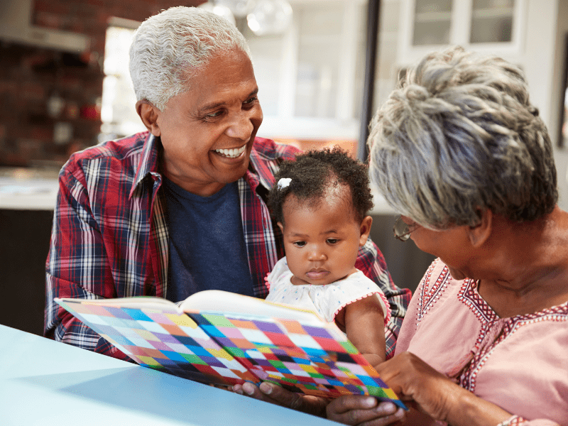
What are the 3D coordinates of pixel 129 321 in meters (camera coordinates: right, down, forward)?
(-0.25, 0.17, 0.96)

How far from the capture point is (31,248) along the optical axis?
8.73ft

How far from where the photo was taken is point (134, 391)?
3.09ft

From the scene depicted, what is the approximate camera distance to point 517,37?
5.06 metres

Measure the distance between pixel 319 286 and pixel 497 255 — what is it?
543 millimetres

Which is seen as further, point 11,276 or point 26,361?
point 11,276

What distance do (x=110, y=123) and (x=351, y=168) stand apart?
215 inches

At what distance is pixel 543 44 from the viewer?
4937 mm

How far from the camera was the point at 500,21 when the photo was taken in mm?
5243

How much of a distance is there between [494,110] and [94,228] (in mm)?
1136

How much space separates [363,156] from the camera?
331cm

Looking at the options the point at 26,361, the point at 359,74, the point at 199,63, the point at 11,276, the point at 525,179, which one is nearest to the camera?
the point at 525,179

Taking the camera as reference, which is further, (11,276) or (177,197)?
(11,276)

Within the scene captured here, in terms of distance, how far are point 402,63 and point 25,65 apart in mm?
3657

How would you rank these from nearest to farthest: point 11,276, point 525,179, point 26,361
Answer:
point 525,179
point 26,361
point 11,276

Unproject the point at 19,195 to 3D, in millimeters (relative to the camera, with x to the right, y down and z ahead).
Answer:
(-1116, -73, 2547)

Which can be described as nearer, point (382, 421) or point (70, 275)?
point (382, 421)

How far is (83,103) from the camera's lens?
629cm

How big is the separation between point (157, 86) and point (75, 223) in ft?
1.39

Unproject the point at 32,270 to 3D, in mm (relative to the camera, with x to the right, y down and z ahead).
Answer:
(-1113, 256, 2670)

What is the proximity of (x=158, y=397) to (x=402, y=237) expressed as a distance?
0.47 meters

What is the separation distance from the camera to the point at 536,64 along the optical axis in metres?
4.98

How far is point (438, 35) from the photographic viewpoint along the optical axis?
5656 mm
